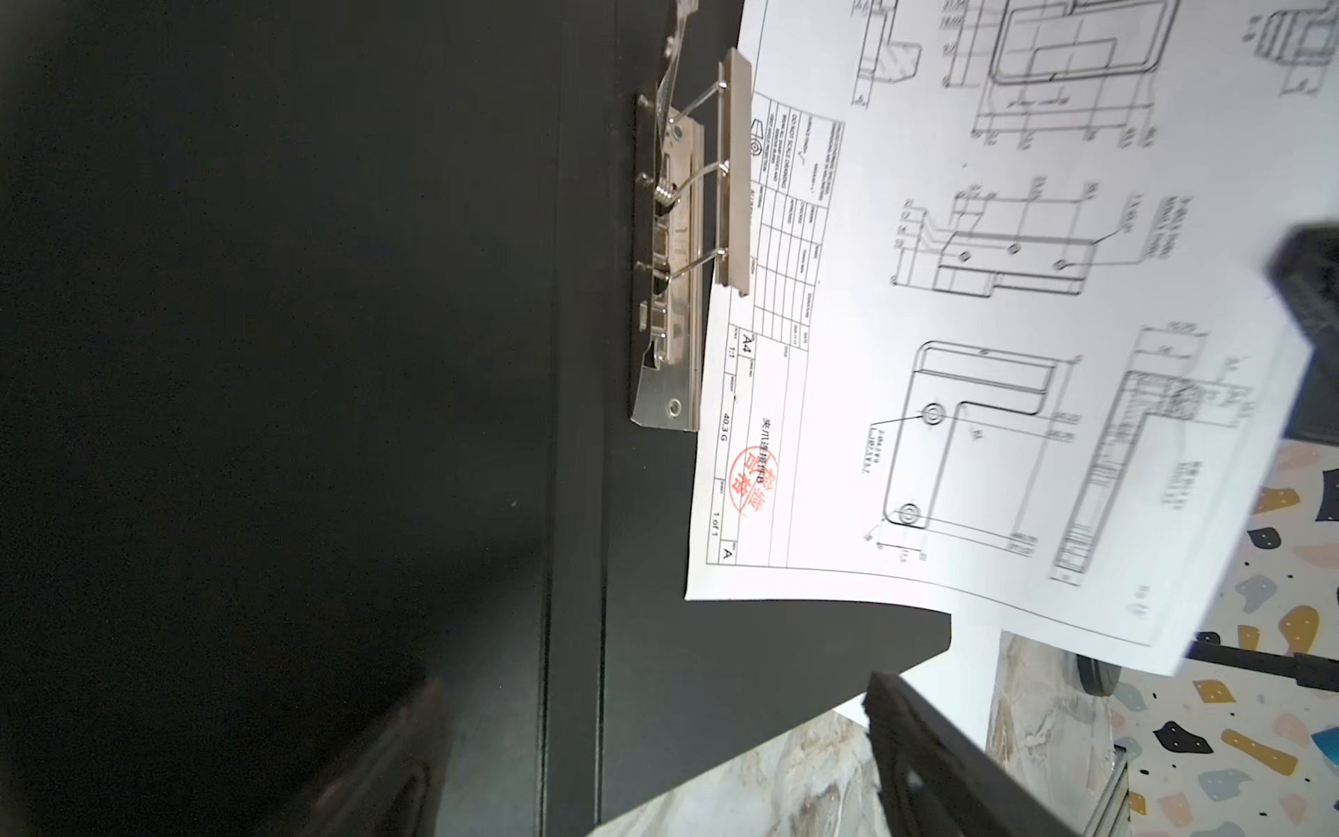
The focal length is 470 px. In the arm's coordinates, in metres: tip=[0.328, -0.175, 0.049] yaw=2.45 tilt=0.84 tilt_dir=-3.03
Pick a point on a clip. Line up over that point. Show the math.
Clip: pixel (681, 253)
Where the gripper would land: (574, 662)
Offset right in the picture ≈ 0.032 m
Offset up in the picture ≈ 0.111 m
Picture right, in the arm's axes = (cos(yaw), sin(yaw)) = (cos(2.45), sin(2.45)) = (-0.770, 0.638)
Picture up, in the arm's axes = (-sin(yaw), cos(yaw)) = (-0.638, -0.770)
Move = offset right · picture right + offset up · picture up = 0.032 · (-0.770, 0.638) + 0.111 · (-0.638, -0.770) = (-0.095, -0.065) m
Goal = tip + move = (0.328, -0.175) + (-0.095, -0.065) = (0.233, -0.240) m
Distance to move = √((-0.095)² + (-0.065)²) = 0.115 m
Lined up already (within 0.02 m)? 0.115 ≥ 0.02, so no
